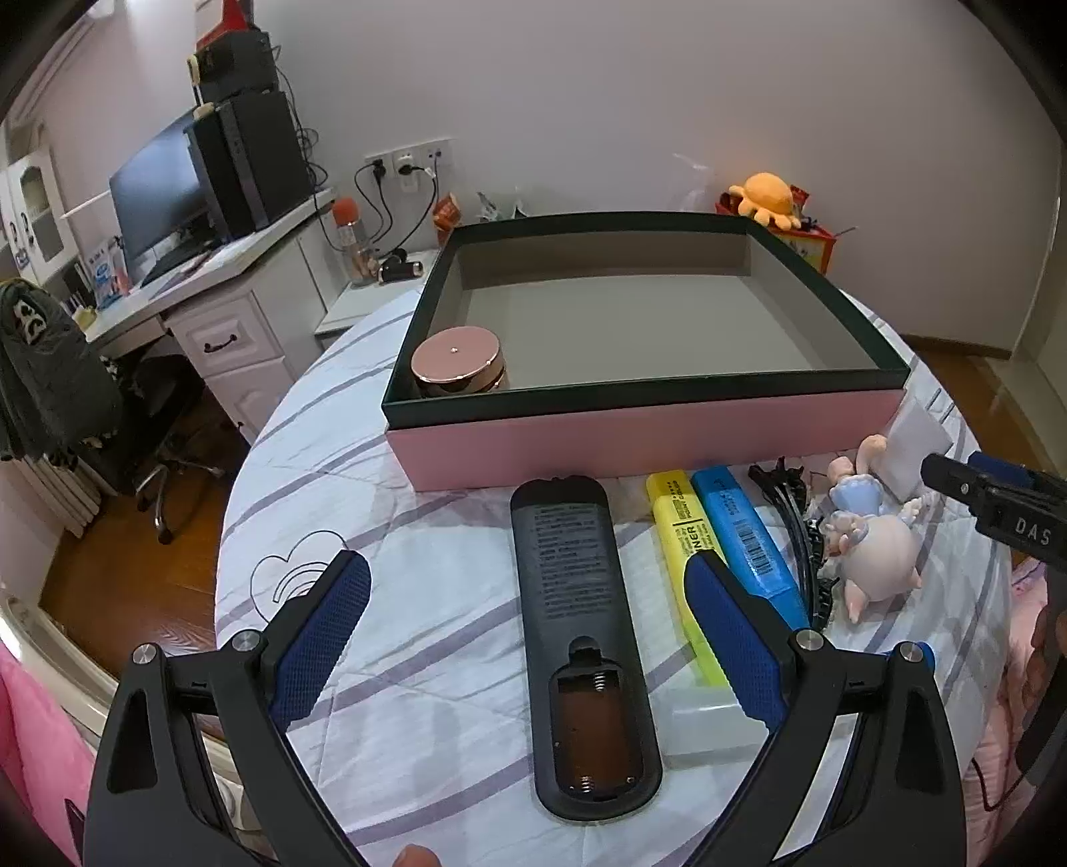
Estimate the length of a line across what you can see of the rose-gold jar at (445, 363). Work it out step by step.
Physical size: about 4.3 cm
Edge pixels: (411, 369), (501, 354)
Apparent size = sqrt((501 - 411)^2 + (369 - 354)^2) = 91 px
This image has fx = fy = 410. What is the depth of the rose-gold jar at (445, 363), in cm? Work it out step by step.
Distance from the camera = focal length * physical size / apparent size = 410 * 4.3 / 91 = 19.4 cm
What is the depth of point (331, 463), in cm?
22.3
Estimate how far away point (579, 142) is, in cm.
89.3
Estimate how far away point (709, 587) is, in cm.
9.4
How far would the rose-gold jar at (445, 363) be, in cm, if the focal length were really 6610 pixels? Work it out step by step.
Distance from the camera = focal length * physical size / apparent size = 6610 * 4.3 / 91 = 312.3 cm
